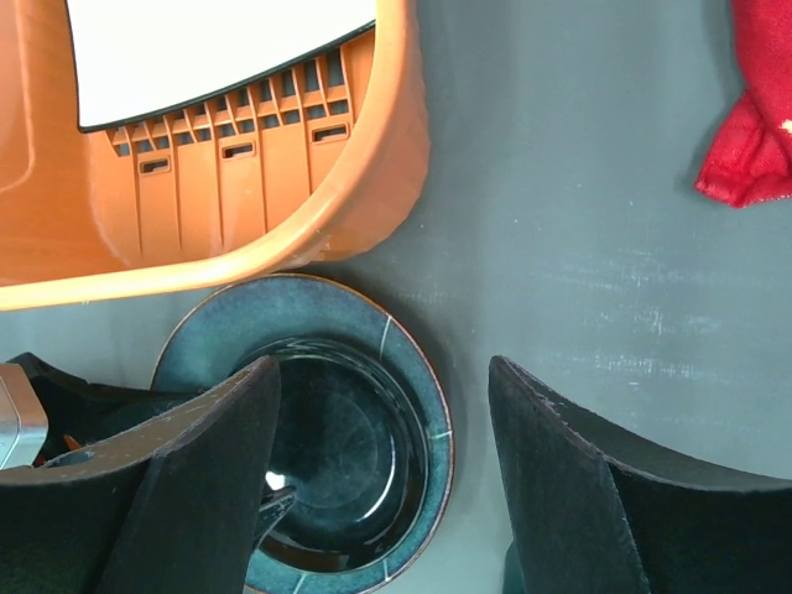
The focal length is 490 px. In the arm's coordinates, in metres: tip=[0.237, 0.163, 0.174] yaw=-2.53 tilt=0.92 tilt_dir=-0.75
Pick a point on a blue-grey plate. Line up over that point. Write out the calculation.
Blue-grey plate: pixel (364, 436)
Where the gripper would land: (453, 338)
Gap right in the image ≈ -0.054 m
Gap up in the image ≈ -0.063 m
Image right, in the arm's axes = (cos(yaw), sin(yaw)) = (cos(-2.53), sin(-2.53)) = (-0.819, -0.574)
Image up, in the arm's axes = (-sin(yaw), cos(yaw)) = (0.574, -0.819)
Move = gap right × image right + gap up × image up = -0.054 × (-0.819, -0.574) + (-0.063) × (0.574, -0.819) = (0.008, 0.083) m
Goal = tip + move = (0.237, 0.163) + (0.008, 0.083) = (0.245, 0.246) m
Length of the move = √(0.008² + 0.083²) = 0.083 m
Already lined up (within 0.02 m)? 0.083 ≥ 0.02, so no
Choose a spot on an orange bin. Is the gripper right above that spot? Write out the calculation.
Orange bin: pixel (290, 170)
Where the gripper would land: (453, 338)
Gap right in the image ≈ -0.100 m
Gap up in the image ≈ 0.105 m
Image right, in the arm's axes = (cos(yaw), sin(yaw)) = (cos(-2.53), sin(-2.53)) = (-0.819, -0.574)
Image up, in the arm's axes = (-sin(yaw), cos(yaw)) = (0.574, -0.819)
Move = gap right × image right + gap up × image up = -0.100 × (-0.819, -0.574) + 0.105 × (0.574, -0.819) = (0.142, -0.029) m
Goal = tip + move = (0.237, 0.163) + (0.142, -0.029) = (0.379, 0.134) m
Length of the move = √(0.142² + (-0.029)²) = 0.145 m
Lined up (within 0.02 m)? 0.145 ≥ 0.02, so no
